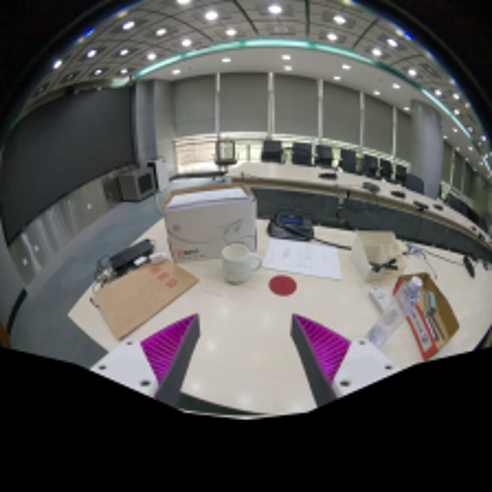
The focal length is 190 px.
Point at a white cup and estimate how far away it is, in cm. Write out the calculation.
Pixel: (238, 271)
Edge pixels: (241, 244), (241, 280)
Apparent size = 280 - 244 = 36 px
True size ≈ 11.3 cm
Distance = focal length * true size / apparent size = 190 * 11.3 / 36 = 59.6 cm
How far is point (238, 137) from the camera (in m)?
4.482
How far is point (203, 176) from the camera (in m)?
4.950
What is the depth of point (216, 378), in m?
0.345
